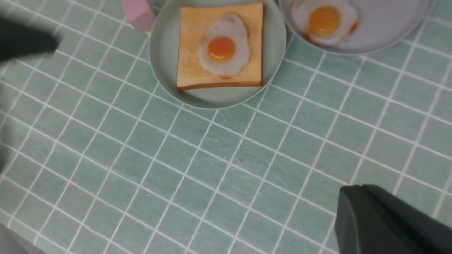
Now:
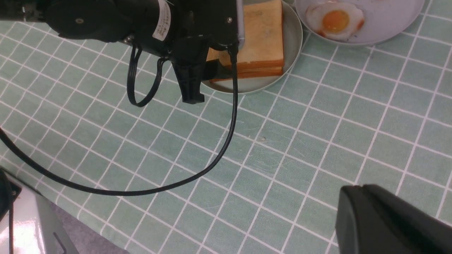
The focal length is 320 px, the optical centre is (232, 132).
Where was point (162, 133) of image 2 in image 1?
[125, 149]
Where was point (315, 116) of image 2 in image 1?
[297, 137]
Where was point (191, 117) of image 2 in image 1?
[158, 132]
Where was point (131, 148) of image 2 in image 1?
[90, 166]
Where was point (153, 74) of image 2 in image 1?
[112, 76]
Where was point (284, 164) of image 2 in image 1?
[261, 191]
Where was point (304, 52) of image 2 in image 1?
[288, 58]
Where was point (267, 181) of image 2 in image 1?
[243, 210]
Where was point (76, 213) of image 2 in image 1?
[33, 240]
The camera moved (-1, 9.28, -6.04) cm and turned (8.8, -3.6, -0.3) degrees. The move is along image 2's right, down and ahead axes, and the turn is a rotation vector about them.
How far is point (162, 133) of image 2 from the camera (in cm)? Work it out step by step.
Match in image 1: (125, 149)
Lens distortion: small
Without the rotation = (125, 149) rotated by (-8.8, 3.6, 0.3) degrees = (145, 198)
Parallax in y = 198 - 133 = 65 px
Pixels from centre = 198 - 132 = 66 px
Depth = (focal length * move down - pixels from centre * move ahead) / parallax = (320 * 9.28 - 66 * (-6.04)) / 65 = (2969.6 - (-398.64)) / 65 = 3368.24 / 65 = 51.8 cm
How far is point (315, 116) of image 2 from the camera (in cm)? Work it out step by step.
Match in image 1: (297, 137)
Lens distortion: small
Without the rotation = (297, 137) rotated by (-8.8, 3.6, 0.3) degrees = (319, 188)
Parallax in y = 188 - 116 = 72 px
Pixels from centre = 188 - 132 = 56 px
Depth = (focal length * move down - pixels from centre * move ahead) / parallax = (320 * 9.28 - 56 * (-6.04)) / 72 = (2969.6 - (-338.24)) / 72 = 3307.84 / 72 = 45.9 cm
